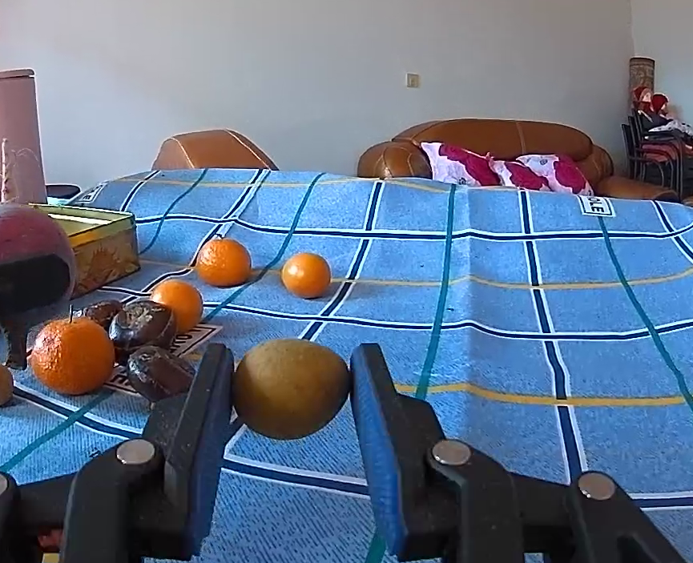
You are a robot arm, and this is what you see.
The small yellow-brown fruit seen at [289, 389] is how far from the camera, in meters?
0.107 metres
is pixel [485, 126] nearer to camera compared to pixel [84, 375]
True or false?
False
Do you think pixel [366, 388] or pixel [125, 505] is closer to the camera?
Pixel [125, 505]
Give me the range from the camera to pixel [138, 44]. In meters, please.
2.240 metres
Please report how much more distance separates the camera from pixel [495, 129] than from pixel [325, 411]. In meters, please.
2.886 metres
